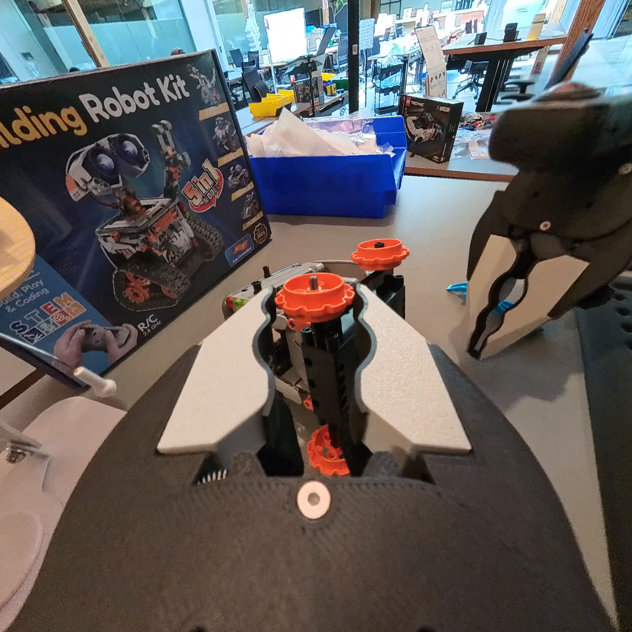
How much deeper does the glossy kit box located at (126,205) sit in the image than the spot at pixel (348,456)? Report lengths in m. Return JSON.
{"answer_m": 0.095}
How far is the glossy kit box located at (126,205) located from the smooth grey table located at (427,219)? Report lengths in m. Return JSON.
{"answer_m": 0.412}
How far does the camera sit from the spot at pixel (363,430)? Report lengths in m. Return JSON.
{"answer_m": 0.072}
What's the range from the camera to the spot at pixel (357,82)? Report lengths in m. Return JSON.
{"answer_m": 1.211}
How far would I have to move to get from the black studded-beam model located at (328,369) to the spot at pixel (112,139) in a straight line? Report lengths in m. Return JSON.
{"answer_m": 0.283}
